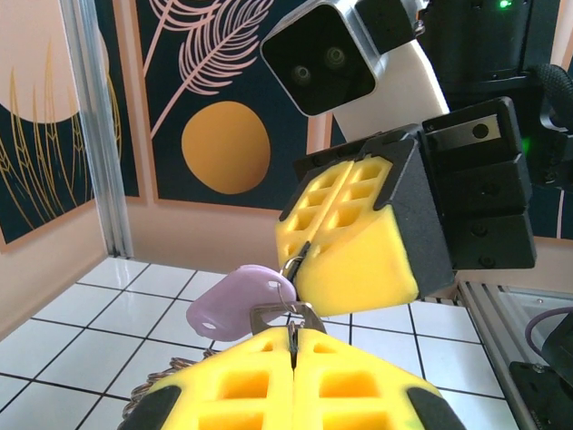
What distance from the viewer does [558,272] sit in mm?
661

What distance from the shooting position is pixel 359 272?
0.370ft

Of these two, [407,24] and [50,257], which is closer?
[407,24]

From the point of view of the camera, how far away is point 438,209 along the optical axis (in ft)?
0.508

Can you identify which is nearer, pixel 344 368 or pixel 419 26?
pixel 344 368

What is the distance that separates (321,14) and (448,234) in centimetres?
10.5

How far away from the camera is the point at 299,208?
14.4 centimetres

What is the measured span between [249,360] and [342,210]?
0.222 ft

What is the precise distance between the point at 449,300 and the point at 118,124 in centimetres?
72.6

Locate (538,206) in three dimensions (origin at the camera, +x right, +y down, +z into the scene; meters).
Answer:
(0.440, -0.015, 0.622)

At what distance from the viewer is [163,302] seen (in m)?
0.610

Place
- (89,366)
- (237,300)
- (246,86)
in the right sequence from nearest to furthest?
(237,300) < (89,366) < (246,86)

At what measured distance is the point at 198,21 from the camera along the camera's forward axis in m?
0.609

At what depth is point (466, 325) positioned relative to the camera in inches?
23.08

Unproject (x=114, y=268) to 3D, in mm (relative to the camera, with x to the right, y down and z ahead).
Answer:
(-338, 105, 701)

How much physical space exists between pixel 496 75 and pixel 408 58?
0.249 feet

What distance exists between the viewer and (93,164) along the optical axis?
2.339 ft

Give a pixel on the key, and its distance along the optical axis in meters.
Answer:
[234, 306], 0.114 meters
